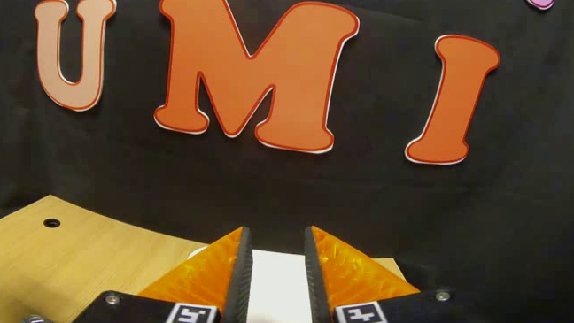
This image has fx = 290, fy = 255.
- Report the depth value at the spot at 396,143.
- approximately 52.2 cm
- Report the depth value at the spot at 135,48.
- approximately 45.4 cm
- Report the depth value at the spot at 441,9.
- approximately 38.3 cm
- Report the depth value at the spot at 306,65.
- approximately 45.0 cm
- Report the depth value at the spot at 116,190.
- approximately 65.6 cm
- Report the depth value at the spot at 91,73.
- approximately 48.6 cm
- Please report the distance between the lens and the spot at 488,130.
- approximately 49.3 cm
